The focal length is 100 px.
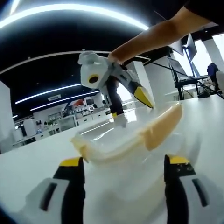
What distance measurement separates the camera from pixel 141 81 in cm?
437.0

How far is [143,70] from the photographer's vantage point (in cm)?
452.8

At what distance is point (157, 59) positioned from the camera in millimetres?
4293

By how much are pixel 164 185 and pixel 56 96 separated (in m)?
6.174

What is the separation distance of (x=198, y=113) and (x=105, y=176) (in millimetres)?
354

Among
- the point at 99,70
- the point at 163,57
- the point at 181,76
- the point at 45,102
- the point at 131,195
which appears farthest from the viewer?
the point at 45,102

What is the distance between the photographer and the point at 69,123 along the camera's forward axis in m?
2.129

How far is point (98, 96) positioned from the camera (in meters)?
5.881

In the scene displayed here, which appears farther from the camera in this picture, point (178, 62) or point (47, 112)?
point (47, 112)

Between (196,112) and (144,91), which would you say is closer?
(144,91)

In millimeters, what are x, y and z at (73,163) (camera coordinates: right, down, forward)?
(-41, 54, 87)

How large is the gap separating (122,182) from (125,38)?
11.803 feet

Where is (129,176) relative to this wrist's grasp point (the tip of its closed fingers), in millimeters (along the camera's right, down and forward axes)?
(15, 52, 5)

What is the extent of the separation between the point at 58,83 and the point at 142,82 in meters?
4.032

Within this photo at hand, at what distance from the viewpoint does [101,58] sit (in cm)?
22.3

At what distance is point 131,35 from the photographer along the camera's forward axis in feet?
8.096

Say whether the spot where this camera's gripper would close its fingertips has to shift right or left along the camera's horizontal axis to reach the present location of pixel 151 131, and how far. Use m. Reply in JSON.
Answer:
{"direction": "right", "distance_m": 0.032}

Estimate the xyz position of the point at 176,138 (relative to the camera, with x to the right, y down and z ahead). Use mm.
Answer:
(145, 61, 185)

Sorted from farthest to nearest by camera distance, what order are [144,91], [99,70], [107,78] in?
1. [107,78]
2. [99,70]
3. [144,91]

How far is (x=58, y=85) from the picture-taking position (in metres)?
4.224

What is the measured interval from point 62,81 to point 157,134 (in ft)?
15.950

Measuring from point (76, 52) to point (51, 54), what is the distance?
0.806 meters

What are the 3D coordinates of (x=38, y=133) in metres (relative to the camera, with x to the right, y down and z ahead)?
(-1.845, 0.530, 1.906)

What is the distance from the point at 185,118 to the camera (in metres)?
0.264

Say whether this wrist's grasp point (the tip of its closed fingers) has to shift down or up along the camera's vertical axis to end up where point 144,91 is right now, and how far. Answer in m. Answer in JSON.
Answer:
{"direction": "up", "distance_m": 0.093}

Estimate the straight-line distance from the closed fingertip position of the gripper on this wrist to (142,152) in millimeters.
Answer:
91

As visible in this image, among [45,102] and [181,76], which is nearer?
[181,76]
